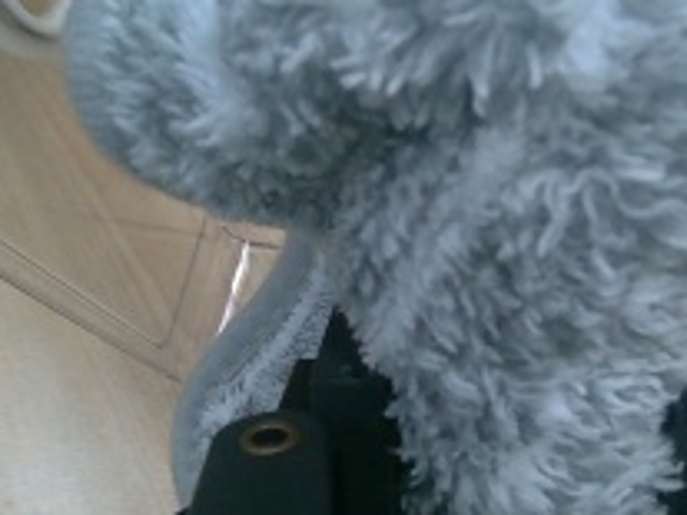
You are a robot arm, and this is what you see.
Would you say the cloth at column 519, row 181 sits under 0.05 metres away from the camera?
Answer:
no
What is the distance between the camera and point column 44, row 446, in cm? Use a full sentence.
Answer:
Point column 44, row 446 sits 20.7 centimetres from the camera.
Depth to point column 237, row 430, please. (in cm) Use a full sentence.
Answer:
The z-distance from the camera to point column 237, row 430 is 7.5 centimetres.
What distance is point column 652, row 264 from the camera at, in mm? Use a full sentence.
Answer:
The distance between the lens and point column 652, row 264 is 66 millimetres.
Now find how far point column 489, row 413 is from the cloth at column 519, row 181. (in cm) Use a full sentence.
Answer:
In the real scene, the cloth at column 519, row 181 and point column 489, row 413 are separated by 2.4 centimetres, point to point.
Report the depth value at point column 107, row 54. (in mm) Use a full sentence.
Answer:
Measured from the camera, point column 107, row 54 is 82 millimetres away.
